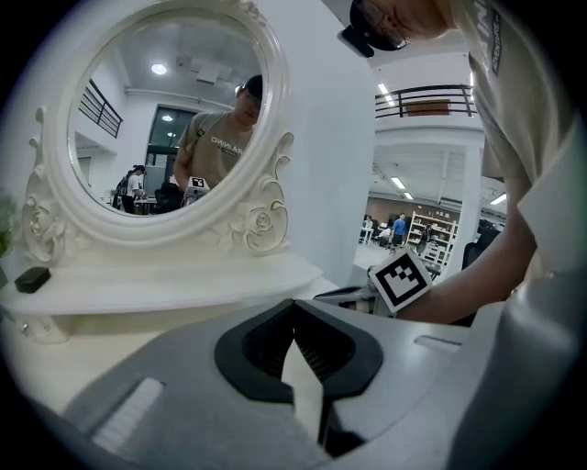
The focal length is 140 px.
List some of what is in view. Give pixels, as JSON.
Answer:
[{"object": "oval mirror", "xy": [151, 110]}]

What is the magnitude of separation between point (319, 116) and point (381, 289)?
521 millimetres

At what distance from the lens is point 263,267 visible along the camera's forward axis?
319mm

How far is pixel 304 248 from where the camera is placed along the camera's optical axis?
1.664 ft

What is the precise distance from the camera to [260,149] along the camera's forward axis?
0.907 feet

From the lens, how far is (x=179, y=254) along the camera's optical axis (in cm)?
23.5

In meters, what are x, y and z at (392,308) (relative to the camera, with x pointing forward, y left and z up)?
(0.159, -0.139, -0.110)

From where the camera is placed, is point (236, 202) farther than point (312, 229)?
No

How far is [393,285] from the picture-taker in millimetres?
166

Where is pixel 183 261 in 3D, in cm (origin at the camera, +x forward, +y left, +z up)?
(24.4, 23.2, -6.1)

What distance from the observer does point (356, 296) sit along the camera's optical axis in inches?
8.43

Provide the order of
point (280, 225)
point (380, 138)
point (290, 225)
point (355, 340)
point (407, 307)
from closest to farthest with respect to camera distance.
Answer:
point (355, 340)
point (407, 307)
point (280, 225)
point (290, 225)
point (380, 138)

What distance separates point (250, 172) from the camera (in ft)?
0.92

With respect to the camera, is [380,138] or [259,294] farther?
[380,138]

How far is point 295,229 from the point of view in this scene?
0.47m

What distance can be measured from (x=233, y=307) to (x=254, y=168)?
0.29 meters

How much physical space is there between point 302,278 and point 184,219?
0.891ft

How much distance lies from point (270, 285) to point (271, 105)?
1.341 ft
